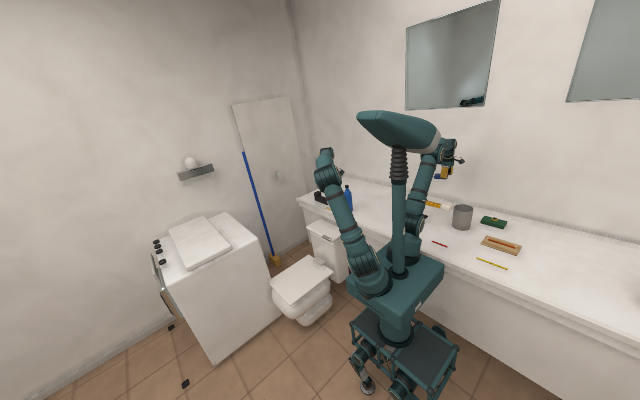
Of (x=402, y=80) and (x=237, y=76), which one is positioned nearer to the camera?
(x=402, y=80)

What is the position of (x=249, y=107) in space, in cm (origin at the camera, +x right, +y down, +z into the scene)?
(-66.2, -86.9, 212.5)

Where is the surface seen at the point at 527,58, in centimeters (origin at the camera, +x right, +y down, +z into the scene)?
(104.3, -71.1, 113.7)

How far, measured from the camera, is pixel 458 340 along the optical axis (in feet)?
5.343

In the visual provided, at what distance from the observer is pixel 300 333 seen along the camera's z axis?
1852 millimetres

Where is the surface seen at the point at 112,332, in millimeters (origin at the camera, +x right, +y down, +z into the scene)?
(-1735, 1108, 1891)

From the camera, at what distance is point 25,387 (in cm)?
163.0

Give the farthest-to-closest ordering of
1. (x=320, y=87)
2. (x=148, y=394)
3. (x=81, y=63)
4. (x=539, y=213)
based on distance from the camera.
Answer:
(x=320, y=87) > (x=148, y=394) > (x=81, y=63) > (x=539, y=213)

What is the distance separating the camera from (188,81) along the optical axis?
1.809 metres

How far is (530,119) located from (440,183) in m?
0.632

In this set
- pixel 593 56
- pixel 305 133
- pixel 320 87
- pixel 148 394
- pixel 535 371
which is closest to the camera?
pixel 593 56

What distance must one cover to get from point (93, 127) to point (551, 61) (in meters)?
2.686

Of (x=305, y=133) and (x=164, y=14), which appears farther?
(x=305, y=133)

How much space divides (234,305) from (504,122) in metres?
2.130

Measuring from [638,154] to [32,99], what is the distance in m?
3.155

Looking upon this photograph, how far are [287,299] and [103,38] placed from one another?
212.7 centimetres

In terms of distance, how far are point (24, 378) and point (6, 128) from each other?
5.711 feet

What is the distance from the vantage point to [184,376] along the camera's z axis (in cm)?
168.1

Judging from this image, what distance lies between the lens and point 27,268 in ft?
4.907

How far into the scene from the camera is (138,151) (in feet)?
5.627

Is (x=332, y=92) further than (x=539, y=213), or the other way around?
(x=332, y=92)

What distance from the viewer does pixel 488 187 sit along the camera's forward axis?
148.9 centimetres

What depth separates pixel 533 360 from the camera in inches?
42.13
